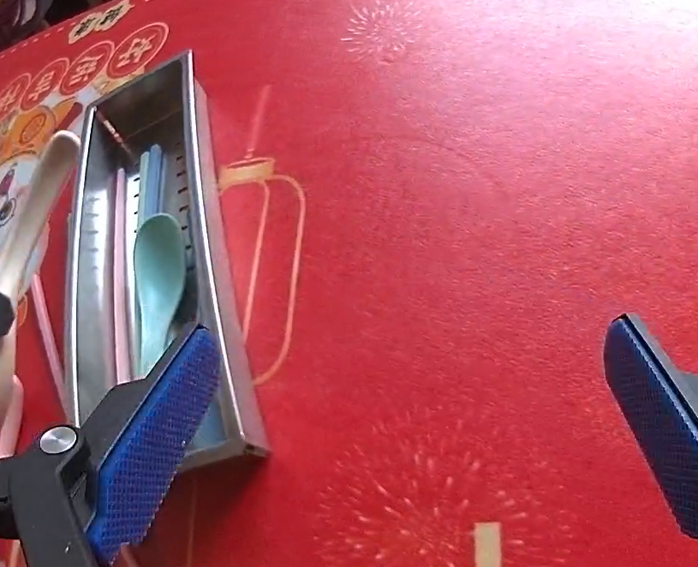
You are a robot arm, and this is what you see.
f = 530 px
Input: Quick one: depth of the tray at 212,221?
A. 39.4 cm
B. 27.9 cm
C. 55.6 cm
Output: B
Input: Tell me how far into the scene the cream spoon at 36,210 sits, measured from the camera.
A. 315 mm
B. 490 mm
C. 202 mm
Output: C
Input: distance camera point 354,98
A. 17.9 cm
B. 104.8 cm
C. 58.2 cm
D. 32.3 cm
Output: D
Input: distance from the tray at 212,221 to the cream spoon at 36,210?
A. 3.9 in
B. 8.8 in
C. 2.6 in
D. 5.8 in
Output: A
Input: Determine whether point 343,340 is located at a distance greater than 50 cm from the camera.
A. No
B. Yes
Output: A
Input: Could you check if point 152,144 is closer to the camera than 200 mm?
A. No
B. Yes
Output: A
